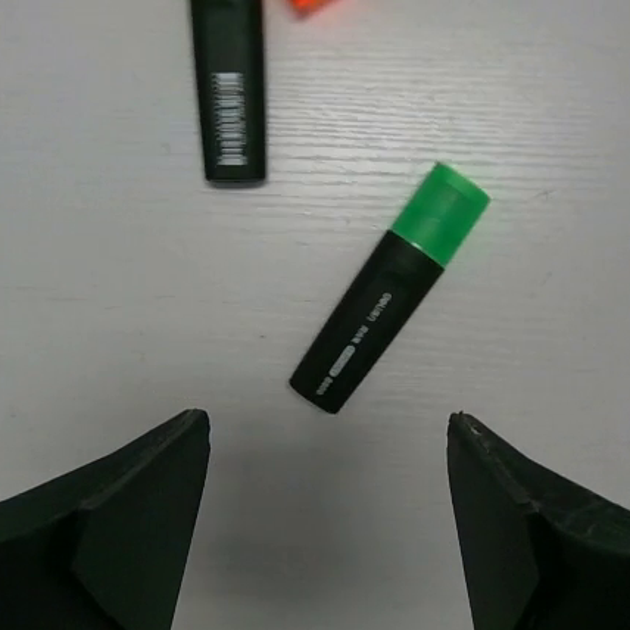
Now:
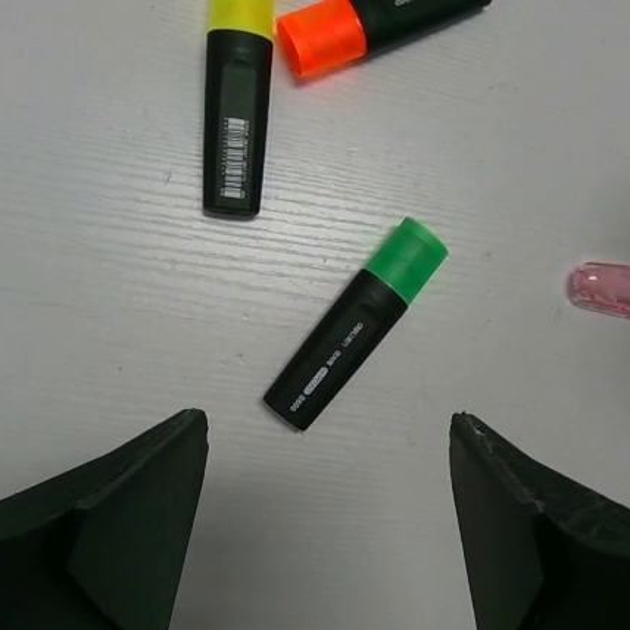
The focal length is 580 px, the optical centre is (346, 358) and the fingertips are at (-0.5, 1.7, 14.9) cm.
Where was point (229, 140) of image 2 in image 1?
[221, 99]
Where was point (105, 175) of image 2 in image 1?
[100, 156]
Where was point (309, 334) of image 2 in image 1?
[334, 309]
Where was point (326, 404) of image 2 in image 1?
[356, 384]
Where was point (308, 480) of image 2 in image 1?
[344, 463]
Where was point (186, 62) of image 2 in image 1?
[172, 12]
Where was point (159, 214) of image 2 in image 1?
[161, 191]
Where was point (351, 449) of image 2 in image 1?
[390, 428]
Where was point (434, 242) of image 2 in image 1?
[472, 189]
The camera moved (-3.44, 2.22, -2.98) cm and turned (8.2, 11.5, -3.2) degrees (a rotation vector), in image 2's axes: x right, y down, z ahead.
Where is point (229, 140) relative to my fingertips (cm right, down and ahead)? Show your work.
In image 1: (221, 99)
Lens distortion: small
Without the rotation = (221, 99) rotated by (-8.2, -11.5, 3.2) degrees = (115, 171)
Parallax in x = 115 − 229 = -114 px
Pixels from centre = 115 − 346 = -231 px
Depth = (focal length × move right − pixels from centre × move ahead) / parallax = (580 × (-3.44) − (-231) × (-2.98)) / (-114) = (-1995.2 − 688.38) / (-114) = -2683.58 / (-114) = 23.5 cm
Right of the camera = (x − centre x) × depth / focal length = (229 − 346) × 23.5 / 580 = -4.7 cm
Down from the camera = (y − centre y) × depth / focal length = (140 − 358) × 23.5 / 580 = -8.8 cm
Offset = (right, down, depth) − fingertips = (-4.7, -8.8, 23.5) − (-0.5, 1.7, 14.9) = (-4.2, -10.5, 8.6) cm
Between the fingers? no
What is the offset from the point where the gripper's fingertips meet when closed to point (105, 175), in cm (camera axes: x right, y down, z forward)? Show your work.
In image 1: (100, 156)
Lens distortion: small
Without the rotation = (100, 156) rotated by (-8.2, -11.5, 3.2) degrees = (-27, 211)
Parallax in x = -27 − 105 = -132 px
Pixels from centre = -27 − 346 = -373 px
Depth = (focal length × move right − pixels from centre × move ahead) / parallax = (580 × (-3.44) − (-373) × (-2.98)) / (-132) = (-1995.2 − 1111.54) / (-132) = -3106.74 / (-132) = 23.5 cm
Right of the camera = (x − centre x) × depth / focal length = (105 − 346) × 23.5 / 580 = -9.8 cm
Down from the camera = (y − centre y) × depth / focal length = (175 − 358) × 23.5 / 580 = -7.4 cm
Offset = (right, down, depth) − fingertips = (-9.8, -7.4, 23.5) − (-0.5, 1.7, 14.9) = (-9.3, -9.1, 8.6) cm
Between the fingers? no
